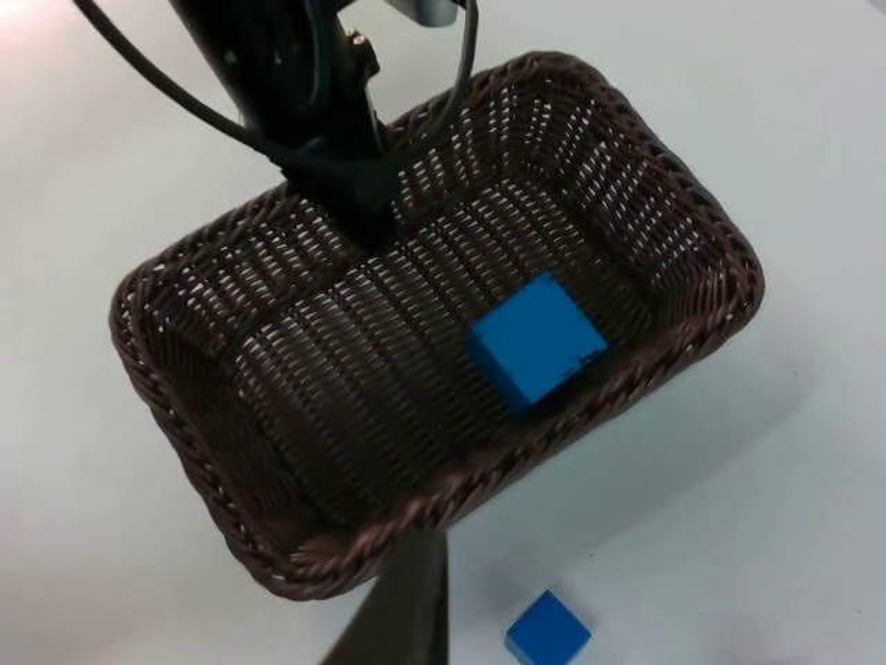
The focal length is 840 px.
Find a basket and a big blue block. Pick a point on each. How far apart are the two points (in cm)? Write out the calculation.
Basket: at (299, 366), depth ≈ 48.1 cm
Big blue block: at (533, 342), depth ≈ 42.1 cm
Difference across the image ≈ 12.8 cm
Depth difference = 48.1 − 42.1 = 6.0 cm
Straight-line distance = √(difference across the image² + depth difference²) = √(12.8² + 6.0²) = 14.1 cm
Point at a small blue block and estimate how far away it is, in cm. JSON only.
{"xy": [546, 636], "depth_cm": 39.3}
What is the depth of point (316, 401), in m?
0.47
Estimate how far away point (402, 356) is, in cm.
48.2
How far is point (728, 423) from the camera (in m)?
0.47
